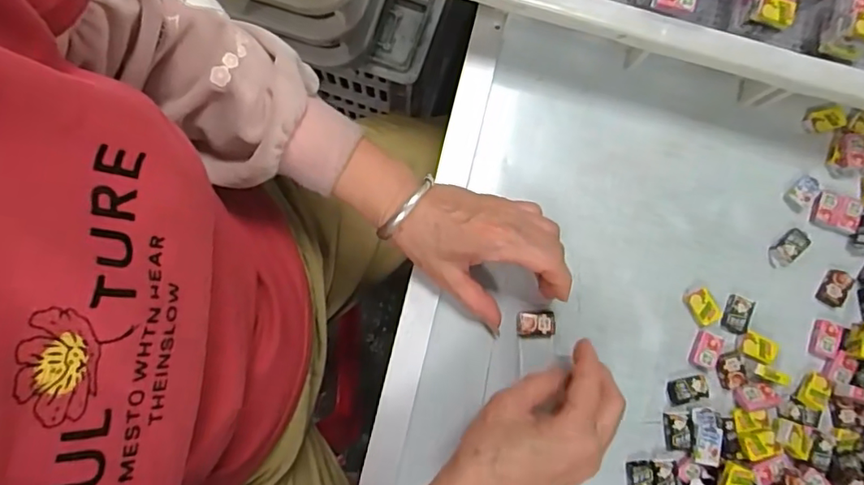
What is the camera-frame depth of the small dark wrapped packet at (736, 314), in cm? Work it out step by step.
Opposite edges: (743, 296), (731, 333)
Actual span across the view ~ 2.8 cm
Apparent span = sqrt((743 - 731)**2 + (333 - 296)**2) = 39 px
Focal length ~ 550 px
Distance = focal length * actual span / apparent span = 550 * 2.8 / 39 = 39.5 cm
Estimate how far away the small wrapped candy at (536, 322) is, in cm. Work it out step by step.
Opposite edges: (516, 324), (555, 324)
Actual span across the view ~ 2.9 cm
Apparent span = 555 - 516 = 39 px
Distance = focal length * actual span / apparent span = 550 * 2.9 / 39 = 40.9 cm
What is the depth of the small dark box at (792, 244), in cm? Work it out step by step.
Opposite edges: (771, 264), (805, 232)
Actual span across the view ~ 3.5 cm
Apparent span = sqrt((805 - 771)**2 + (264 - 232)**2) = 47 px
Distance = focal length * actual span / apparent span = 550 * 3.5 / 47 = 41.0 cm
